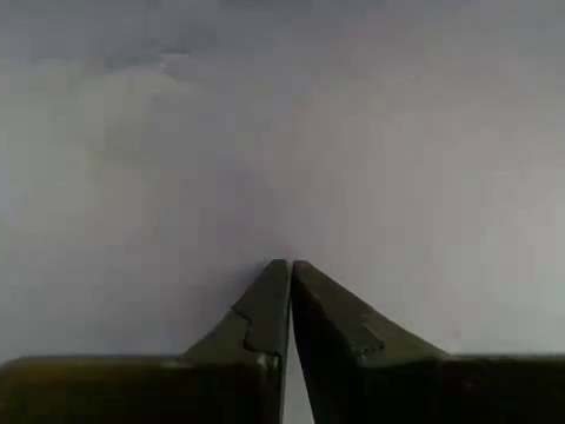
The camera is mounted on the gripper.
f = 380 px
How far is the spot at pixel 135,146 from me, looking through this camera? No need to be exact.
0.10 metres
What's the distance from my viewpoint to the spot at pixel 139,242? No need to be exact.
0.10 metres
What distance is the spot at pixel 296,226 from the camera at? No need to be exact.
0.11 metres
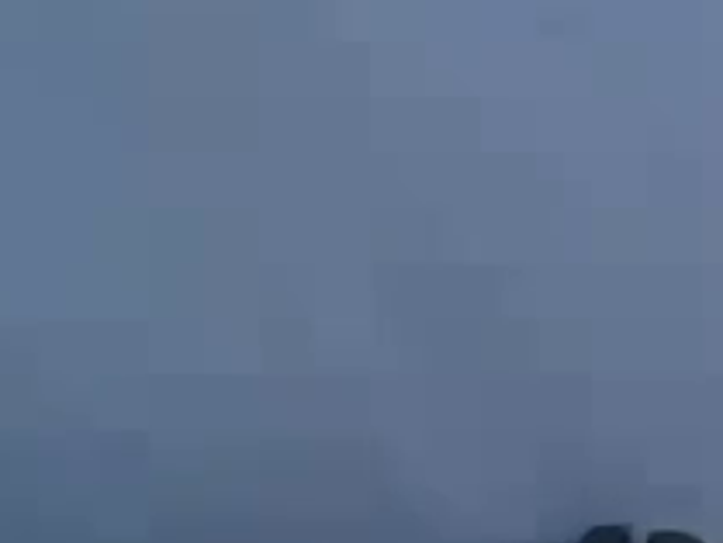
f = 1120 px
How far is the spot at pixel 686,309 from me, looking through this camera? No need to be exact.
0.11 metres
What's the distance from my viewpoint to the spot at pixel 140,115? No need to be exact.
0.11 metres
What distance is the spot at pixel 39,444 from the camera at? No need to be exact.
0.10 metres
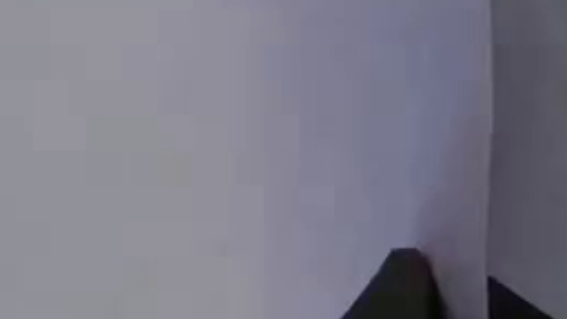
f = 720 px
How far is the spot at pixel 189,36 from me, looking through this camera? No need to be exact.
0.17 metres
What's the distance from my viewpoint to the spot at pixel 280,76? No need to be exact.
0.17 metres
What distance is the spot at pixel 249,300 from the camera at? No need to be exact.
0.17 metres
